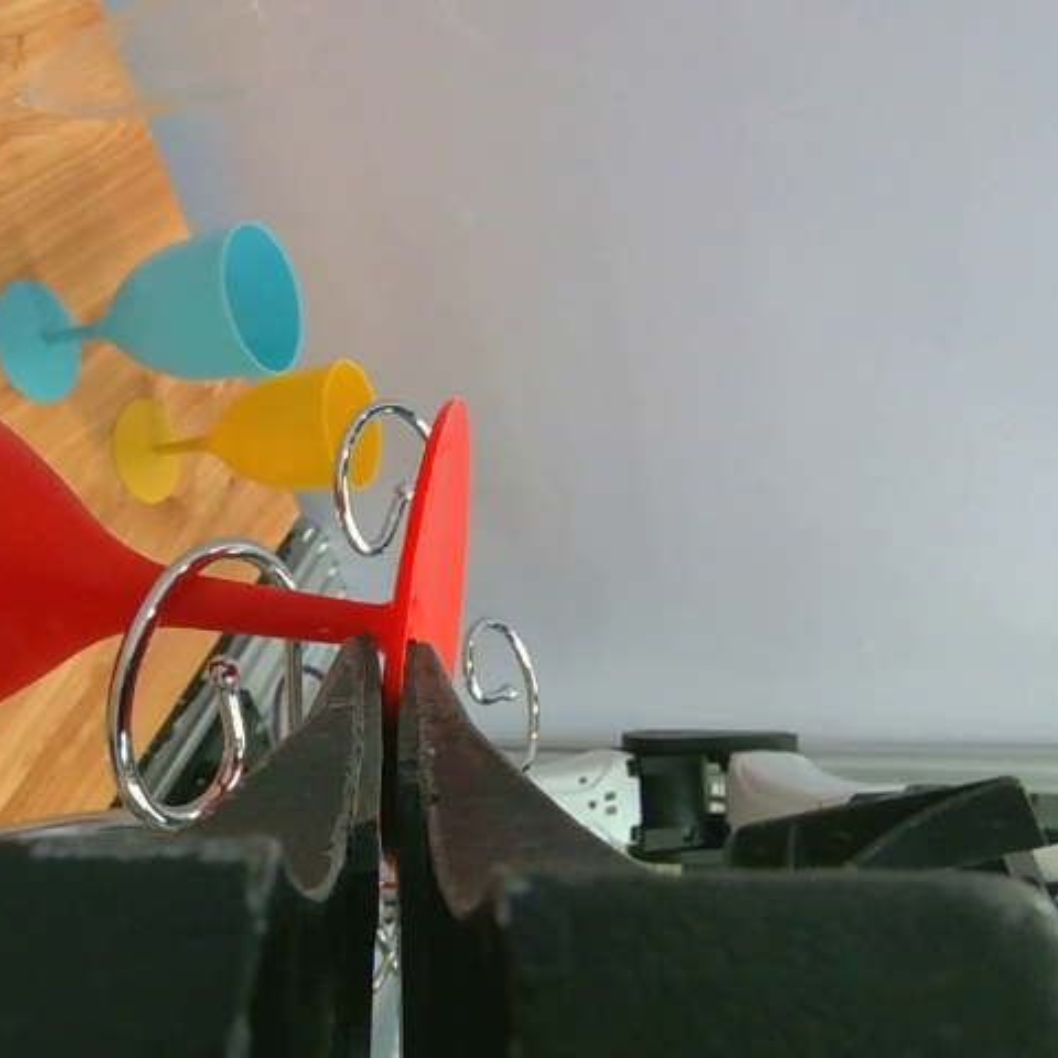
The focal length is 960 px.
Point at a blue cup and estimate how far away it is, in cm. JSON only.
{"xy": [203, 318], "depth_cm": 50.7}
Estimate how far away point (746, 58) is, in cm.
61.6
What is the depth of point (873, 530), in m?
0.773
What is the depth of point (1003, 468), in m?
0.715
